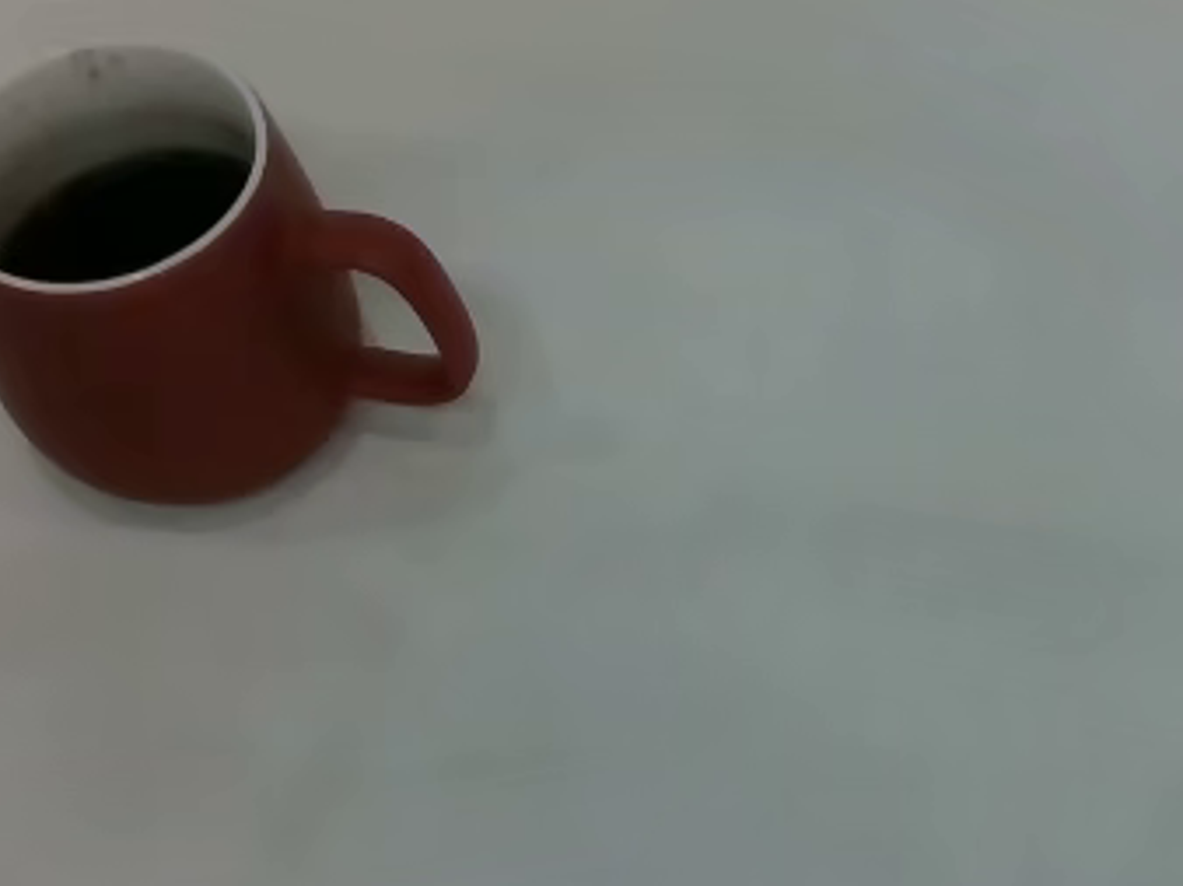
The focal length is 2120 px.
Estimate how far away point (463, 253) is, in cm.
62.1
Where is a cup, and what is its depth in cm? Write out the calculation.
Pixel: (162, 281)
Endpoints: (90, 50), (288, 475)
Span in the image = sqrt((288 - 90)^2 + (475 - 50)^2) = 469 px
Physical span: about 11.7 cm
Depth = focal length * physical span / span in the image = 2120 * 11.7 / 469 = 52.9 cm
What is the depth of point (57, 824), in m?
0.533
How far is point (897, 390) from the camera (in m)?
0.597
